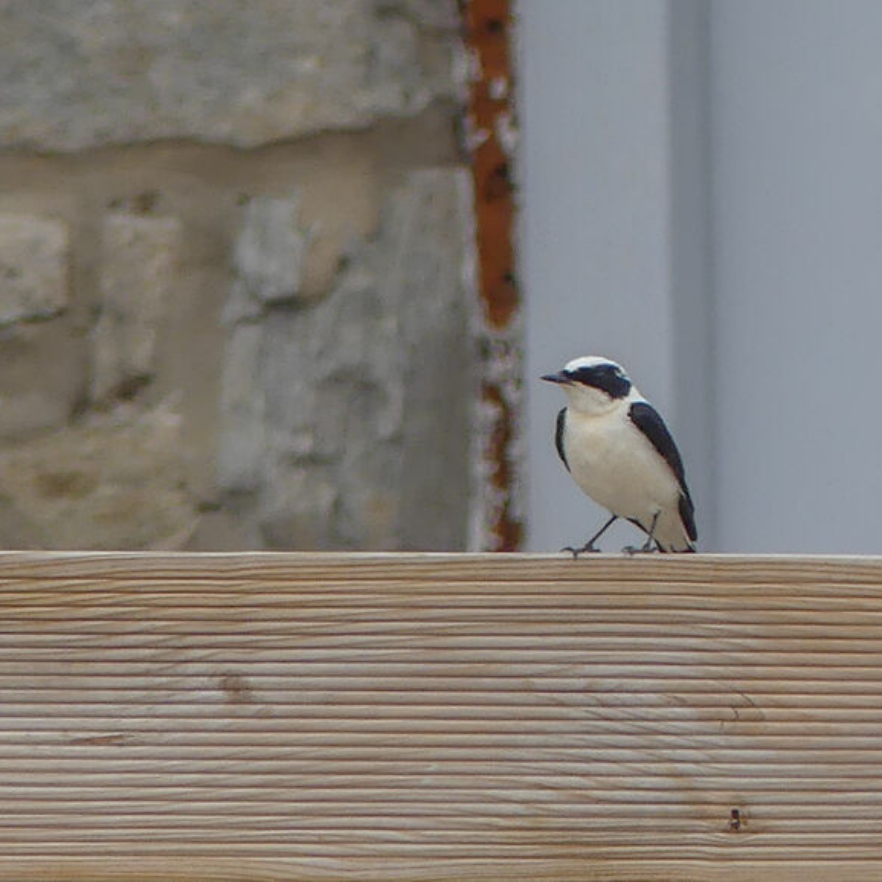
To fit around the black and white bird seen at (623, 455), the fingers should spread 6.1 cm.
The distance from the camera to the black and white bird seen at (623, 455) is 151.3 cm.
